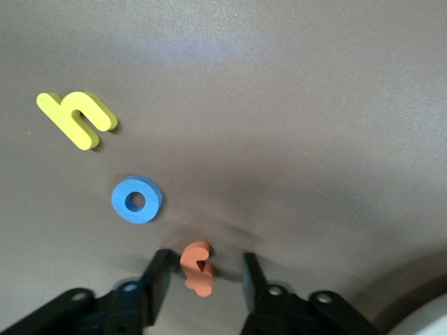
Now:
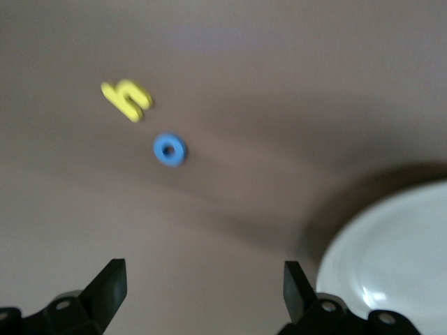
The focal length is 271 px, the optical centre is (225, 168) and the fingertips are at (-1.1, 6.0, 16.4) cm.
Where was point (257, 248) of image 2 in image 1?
out of view
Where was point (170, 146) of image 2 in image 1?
[139, 195]
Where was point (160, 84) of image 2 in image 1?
[134, 98]
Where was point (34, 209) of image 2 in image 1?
out of view
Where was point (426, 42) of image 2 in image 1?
out of view
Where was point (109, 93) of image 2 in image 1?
[47, 104]
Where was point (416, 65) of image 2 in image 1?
out of view
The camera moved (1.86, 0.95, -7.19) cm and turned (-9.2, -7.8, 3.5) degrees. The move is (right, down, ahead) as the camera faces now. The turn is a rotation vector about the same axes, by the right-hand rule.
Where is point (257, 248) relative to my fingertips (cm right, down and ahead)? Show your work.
In image 1: out of view, so can't triangulate
Depth ≈ 25.5 cm
Right of the camera = (x − centre x) × depth ÷ focal length = (257 − 225) × 25.5 ÷ 271 = 3.0 cm
Down from the camera = (y − centre y) × depth ÷ focal length = (248 − 168) × 25.5 ÷ 271 = 7.5 cm
Offset = (right, down, depth) − fingertips = (3.0, 7.5, 25.5) − (-1.1, 6.0, 16.4) = (4.1, 1.5, 9.1) cm
Between the fingers? no
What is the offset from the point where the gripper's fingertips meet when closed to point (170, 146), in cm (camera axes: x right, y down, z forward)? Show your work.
In image 1: (139, 195)
Lens distortion: small
Without the rotation = (139, 195) rotated by (9.2, 7.8, -3.5) degrees = (179, 155)
Shift in x = 179 − 170 = 9 px, too small to triangulate
Depth ≈ 22.4 cm
Right of the camera = (x − centre x) × depth ÷ focal length = (170 − 225) × 22.4 ÷ 271 = -4.5 cm
Down from the camera = (y − centre y) × depth ÷ focal length = (146 − 168) × 22.4 ÷ 271 = -1.8 cm
Offset = (right, down, depth) − fingertips = (-4.5, -1.8, 22.4) − (-1.1, 6.0, 16.4) = (-3.4, -7.8, 6.0) cm
Between the fingers? no
